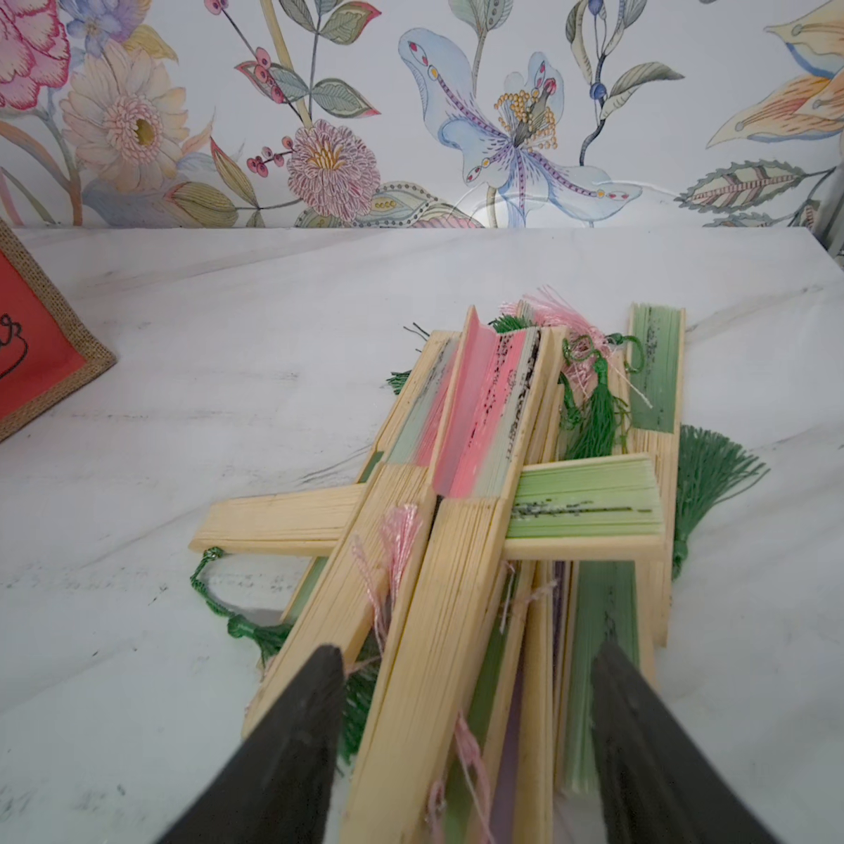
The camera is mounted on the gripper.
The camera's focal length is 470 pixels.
**Question:** Is the gripper pointing at the fans near <477, 512> tightly enough, meaning within 0.51 in? Answer yes or no.
**Answer:** No

**Question:** Let me know the depth of the fans near <477, 512>. Report lengths in inches. Digits only.
**Answer:** 6.9

